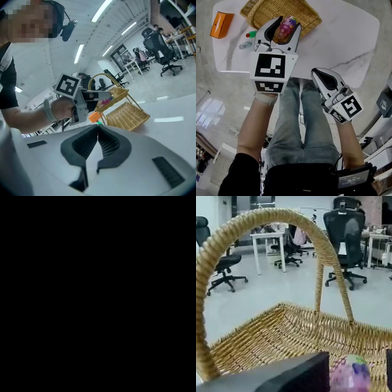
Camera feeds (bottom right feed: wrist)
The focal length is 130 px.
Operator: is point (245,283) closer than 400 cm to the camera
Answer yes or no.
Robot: Yes.
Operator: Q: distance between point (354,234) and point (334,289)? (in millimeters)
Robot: About 783 mm.
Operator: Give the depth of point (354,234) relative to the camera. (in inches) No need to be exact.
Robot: About 55 in.
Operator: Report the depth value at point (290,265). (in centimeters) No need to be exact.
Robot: About 322 cm.
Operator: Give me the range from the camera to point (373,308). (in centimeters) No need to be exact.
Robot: About 123 cm.
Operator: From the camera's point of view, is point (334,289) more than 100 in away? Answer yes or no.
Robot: No.
